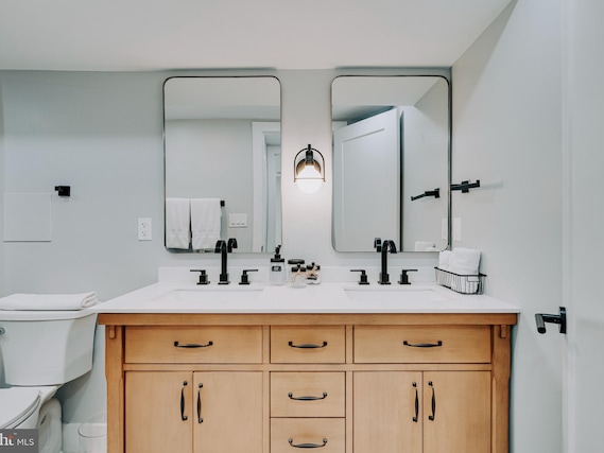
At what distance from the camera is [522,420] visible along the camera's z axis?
50.1 inches

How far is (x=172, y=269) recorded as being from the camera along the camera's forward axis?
1959 mm

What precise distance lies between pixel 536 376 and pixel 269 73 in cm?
193

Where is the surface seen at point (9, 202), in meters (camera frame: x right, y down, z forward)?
(-1.72, -0.14, 1.96)

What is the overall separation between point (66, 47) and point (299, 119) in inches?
49.3

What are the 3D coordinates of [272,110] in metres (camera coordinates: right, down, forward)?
(-0.17, -0.68, 1.93)

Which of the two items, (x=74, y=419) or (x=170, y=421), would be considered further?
(x=74, y=419)

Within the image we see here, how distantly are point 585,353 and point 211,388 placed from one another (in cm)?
126

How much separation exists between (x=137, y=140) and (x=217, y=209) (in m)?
0.63

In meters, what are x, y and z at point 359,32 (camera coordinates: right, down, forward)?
(0.27, -0.93, 1.58)

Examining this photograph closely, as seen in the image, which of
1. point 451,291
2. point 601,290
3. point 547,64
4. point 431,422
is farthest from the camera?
point 451,291

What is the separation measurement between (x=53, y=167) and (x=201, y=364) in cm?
152

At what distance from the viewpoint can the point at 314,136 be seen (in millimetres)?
1953

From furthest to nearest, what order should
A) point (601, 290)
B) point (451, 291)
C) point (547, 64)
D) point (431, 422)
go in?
1. point (451, 291)
2. point (431, 422)
3. point (547, 64)
4. point (601, 290)

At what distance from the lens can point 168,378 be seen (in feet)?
4.54

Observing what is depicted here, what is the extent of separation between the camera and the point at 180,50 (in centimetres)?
173

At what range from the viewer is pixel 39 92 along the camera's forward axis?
1956 mm

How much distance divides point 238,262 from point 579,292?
157 centimetres

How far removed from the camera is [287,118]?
195 cm

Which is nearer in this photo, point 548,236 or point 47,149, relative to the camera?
point 548,236

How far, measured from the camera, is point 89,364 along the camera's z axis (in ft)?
6.23

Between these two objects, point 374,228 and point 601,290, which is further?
point 374,228

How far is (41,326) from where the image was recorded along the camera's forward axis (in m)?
1.75
